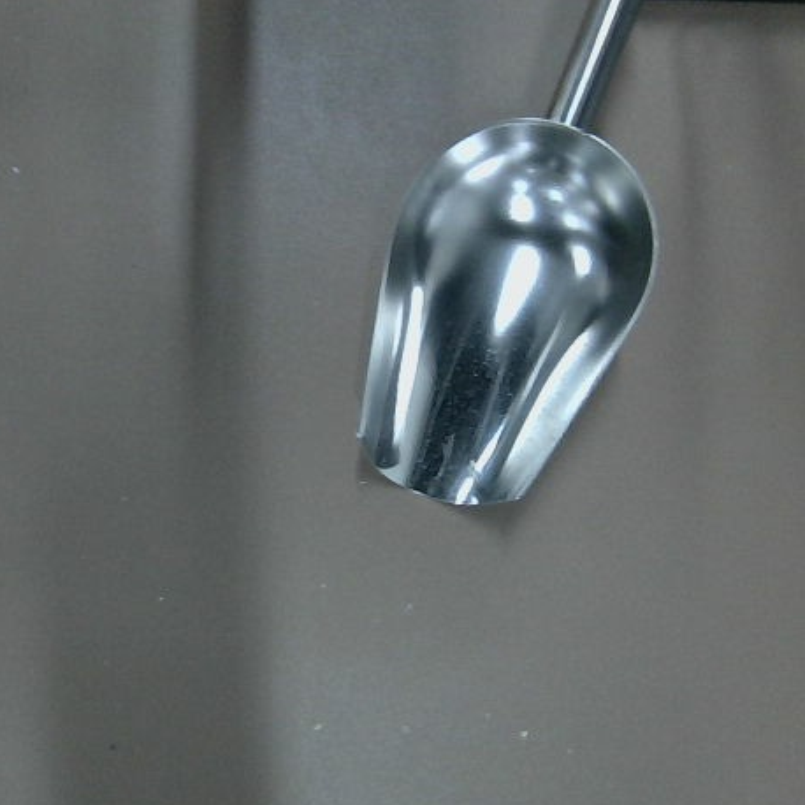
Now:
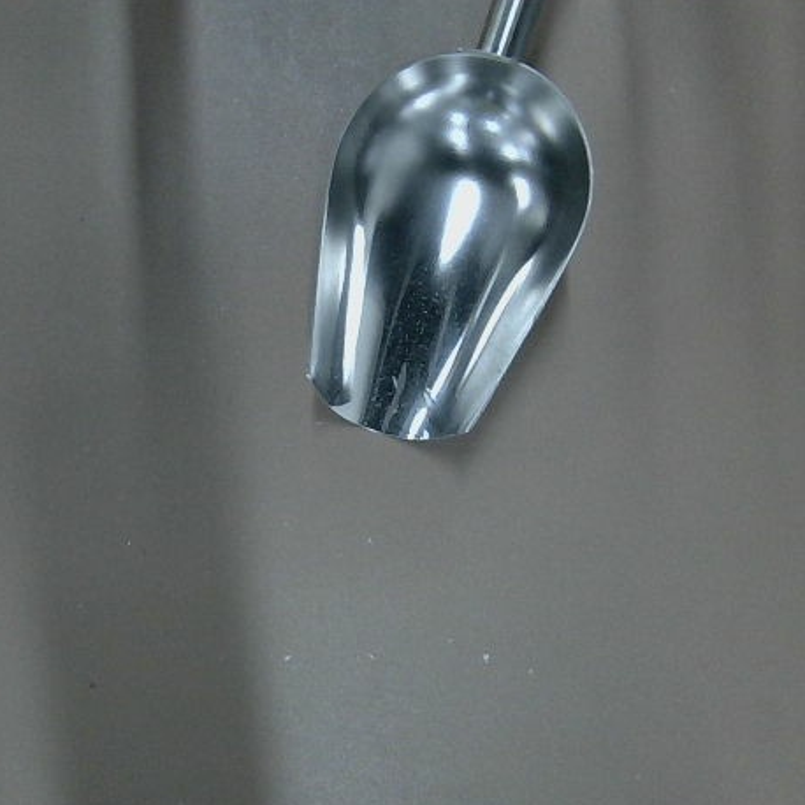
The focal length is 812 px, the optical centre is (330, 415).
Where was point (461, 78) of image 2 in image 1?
[526, 146]
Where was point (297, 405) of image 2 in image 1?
[342, 462]
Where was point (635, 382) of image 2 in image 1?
[685, 457]
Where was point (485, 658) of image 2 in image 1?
[524, 735]
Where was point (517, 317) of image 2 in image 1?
[572, 386]
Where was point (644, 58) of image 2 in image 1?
[701, 136]
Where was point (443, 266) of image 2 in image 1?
[498, 330]
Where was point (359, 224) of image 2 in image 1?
[417, 286]
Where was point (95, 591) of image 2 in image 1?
[123, 646]
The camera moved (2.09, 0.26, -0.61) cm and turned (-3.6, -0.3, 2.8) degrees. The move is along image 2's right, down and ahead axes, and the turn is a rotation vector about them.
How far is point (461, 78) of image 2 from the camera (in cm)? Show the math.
In image 1: (526, 146)
Lens distortion: small
With the camera's turn undone = (526, 146) rotated by (3.6, 0.3, -2.8) degrees = (520, 78)
Shift in x = 520 - 461 = 59 px
Pixels from centre = 520 - 330 = 190 px
Depth = (focal length × move right - pixels from centre × move ahead) / shift = (812 × 2.09 - 190 × (-0.61)) / 59 = (1697.08 - (-115.9)) / 59 = 1812.98 / 59 = 30.7 cm
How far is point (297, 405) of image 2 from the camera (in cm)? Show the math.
In image 1: (342, 462)
Lens distortion: small
With the camera's turn undone = (342, 462) rotated by (3.6, 0.3, -2.8) degrees = (347, 410)
Shift in x = 347 - 297 = 50 px
Pixels from centre = 347 - 330 = 17 px
Depth = (focal length × move right - pixels from centre × move ahead) / shift = (812 × 2.09 - 17 × (-0.61)) / 50 = (1697.08 - (-10.37)) / 50 = 1707.45 / 50 = 34.1 cm
